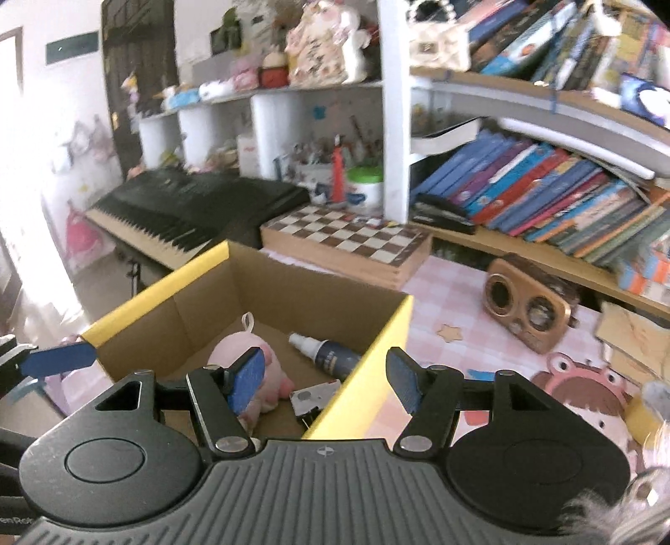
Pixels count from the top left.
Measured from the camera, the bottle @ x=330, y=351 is 12.8 in away.
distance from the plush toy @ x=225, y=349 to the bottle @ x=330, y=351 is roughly 4.3 in
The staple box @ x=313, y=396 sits 11.7 in from the camera.
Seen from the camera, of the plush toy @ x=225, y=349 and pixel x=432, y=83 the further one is pixel x=432, y=83.
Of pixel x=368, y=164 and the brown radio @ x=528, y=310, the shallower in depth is the brown radio @ x=528, y=310.
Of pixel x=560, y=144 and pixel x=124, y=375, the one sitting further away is pixel x=560, y=144.
